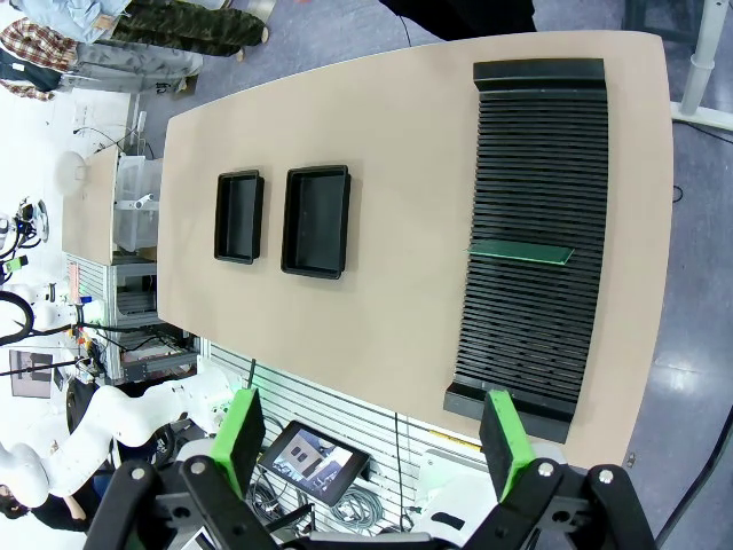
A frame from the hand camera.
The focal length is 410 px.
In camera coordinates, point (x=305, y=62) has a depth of one hundred eighty-eight centimetres.
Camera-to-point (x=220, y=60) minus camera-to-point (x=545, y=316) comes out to one hundred eighty-four centimetres.
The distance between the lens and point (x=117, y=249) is two hundred fourteen centimetres.
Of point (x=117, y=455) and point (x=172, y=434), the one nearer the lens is point (x=117, y=455).
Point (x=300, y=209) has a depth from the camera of seventy-five centimetres.
